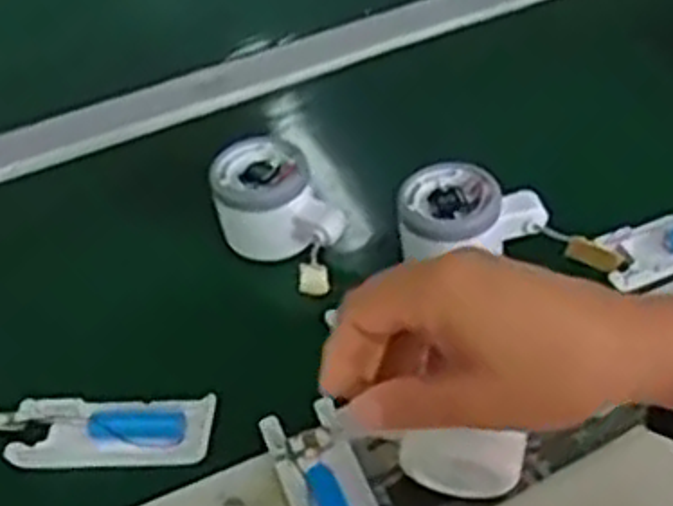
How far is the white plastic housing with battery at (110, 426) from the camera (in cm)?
56.2
